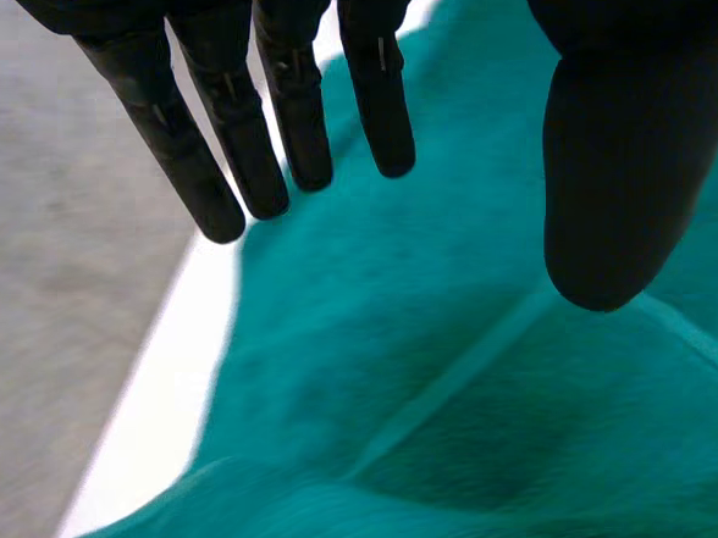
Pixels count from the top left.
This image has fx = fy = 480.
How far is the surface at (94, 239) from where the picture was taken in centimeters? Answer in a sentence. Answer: That's 56 centimeters.
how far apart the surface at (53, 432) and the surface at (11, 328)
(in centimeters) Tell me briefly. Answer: Roughly 12 centimeters in a straight line.
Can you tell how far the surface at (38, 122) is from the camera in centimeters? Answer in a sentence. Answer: Its depth is about 54 centimeters.
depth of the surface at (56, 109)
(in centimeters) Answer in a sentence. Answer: The camera is 55 centimeters from the surface at (56, 109).
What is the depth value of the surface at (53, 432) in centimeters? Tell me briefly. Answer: 50 centimeters from the camera.
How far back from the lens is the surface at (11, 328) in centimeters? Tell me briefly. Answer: 49 centimeters from the camera.
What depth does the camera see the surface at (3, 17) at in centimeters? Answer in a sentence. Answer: The surface at (3, 17) sits about 53 centimeters away.
